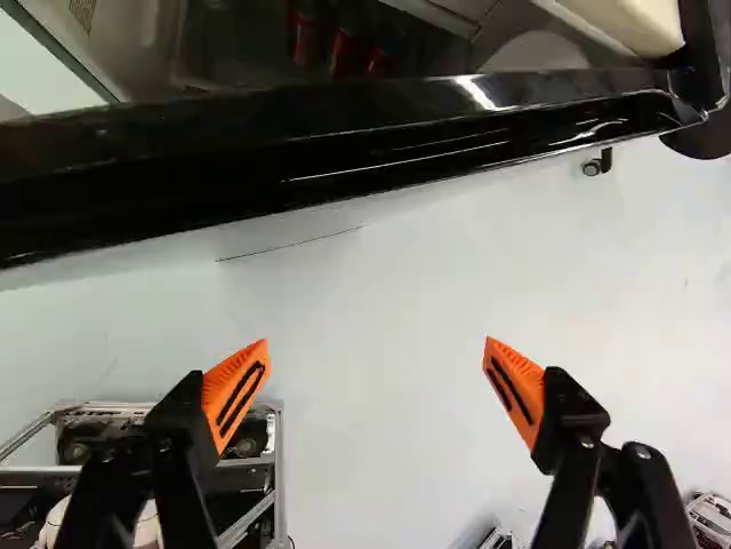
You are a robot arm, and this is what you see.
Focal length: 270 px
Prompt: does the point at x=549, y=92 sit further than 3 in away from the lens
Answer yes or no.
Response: yes

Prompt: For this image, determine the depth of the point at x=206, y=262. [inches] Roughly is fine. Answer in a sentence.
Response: Measured from the camera, the point at x=206, y=262 is 31 in away.

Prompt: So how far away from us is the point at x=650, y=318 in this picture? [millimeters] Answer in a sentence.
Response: The distance from the camera to the point at x=650, y=318 is 1529 mm.

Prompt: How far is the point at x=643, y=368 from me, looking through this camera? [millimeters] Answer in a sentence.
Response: The point at x=643, y=368 lies at roughly 1557 mm from the camera.

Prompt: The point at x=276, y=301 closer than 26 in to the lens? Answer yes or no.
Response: no

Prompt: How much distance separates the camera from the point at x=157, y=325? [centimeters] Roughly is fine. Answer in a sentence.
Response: From where the picture was taken, the point at x=157, y=325 is about 76 cm away.

